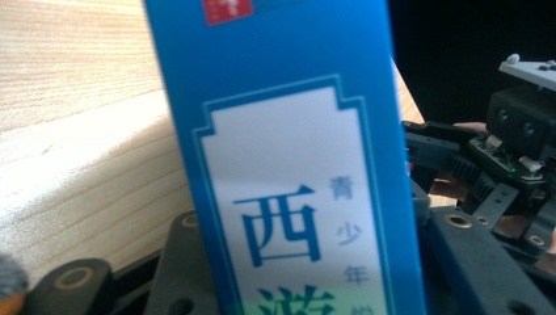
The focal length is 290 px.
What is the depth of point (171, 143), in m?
0.141
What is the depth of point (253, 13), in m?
0.045
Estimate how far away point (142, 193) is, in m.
0.124
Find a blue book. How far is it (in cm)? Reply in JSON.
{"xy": [277, 66], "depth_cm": 4.7}
